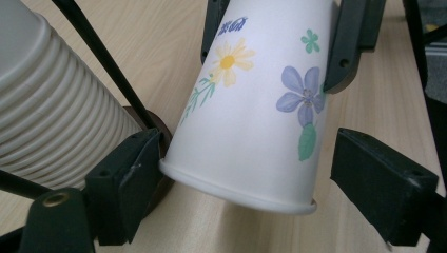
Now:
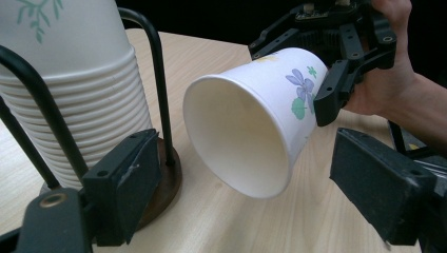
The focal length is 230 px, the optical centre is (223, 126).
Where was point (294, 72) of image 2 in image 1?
moved
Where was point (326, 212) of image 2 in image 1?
hidden
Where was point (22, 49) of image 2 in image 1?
out of view
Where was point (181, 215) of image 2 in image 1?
[184, 191]
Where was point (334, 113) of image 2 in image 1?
moved
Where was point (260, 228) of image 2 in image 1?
hidden
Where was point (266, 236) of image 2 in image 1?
hidden
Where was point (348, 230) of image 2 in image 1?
hidden
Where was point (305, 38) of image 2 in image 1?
out of view
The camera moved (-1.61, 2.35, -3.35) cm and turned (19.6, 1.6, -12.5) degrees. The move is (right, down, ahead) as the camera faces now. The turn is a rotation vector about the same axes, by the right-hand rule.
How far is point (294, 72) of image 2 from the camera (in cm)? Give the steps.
Same point in image 1: it moved, so can't triangulate
Estimated depth: about 12.3 cm
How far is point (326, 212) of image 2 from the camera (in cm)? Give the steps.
Same point in image 1: hidden, so can't triangulate
Estimated depth: about 18.3 cm
